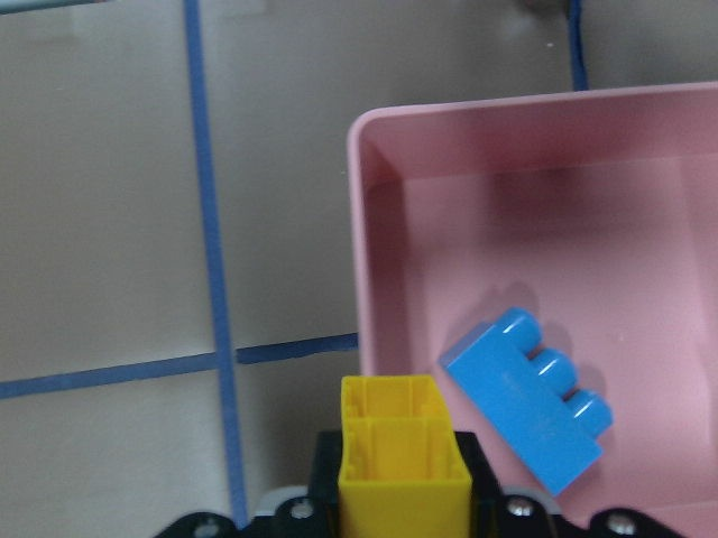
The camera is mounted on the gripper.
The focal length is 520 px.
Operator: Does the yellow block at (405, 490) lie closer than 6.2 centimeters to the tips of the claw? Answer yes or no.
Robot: Yes
